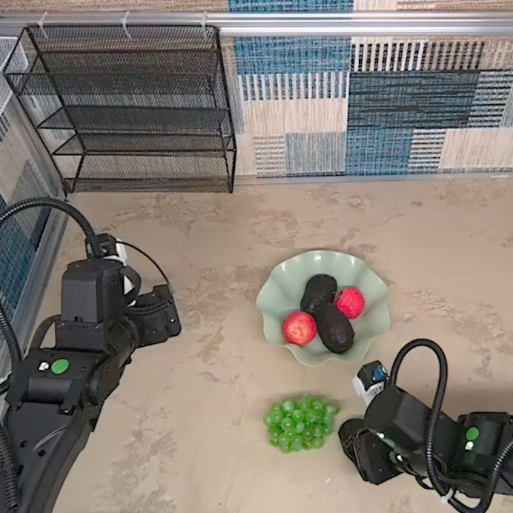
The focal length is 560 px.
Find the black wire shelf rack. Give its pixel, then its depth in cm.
(144, 107), 112.3 cm
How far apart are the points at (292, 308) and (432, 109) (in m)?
0.500
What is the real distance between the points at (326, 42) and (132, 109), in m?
0.411
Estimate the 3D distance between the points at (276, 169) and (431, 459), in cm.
75.9
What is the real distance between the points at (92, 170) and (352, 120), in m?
0.574
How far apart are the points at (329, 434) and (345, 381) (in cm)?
10.1
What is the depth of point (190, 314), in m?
1.026
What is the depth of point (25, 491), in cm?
44.8
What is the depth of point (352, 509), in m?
0.820
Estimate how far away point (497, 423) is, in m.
0.606
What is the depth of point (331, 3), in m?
0.963
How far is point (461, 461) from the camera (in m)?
0.601
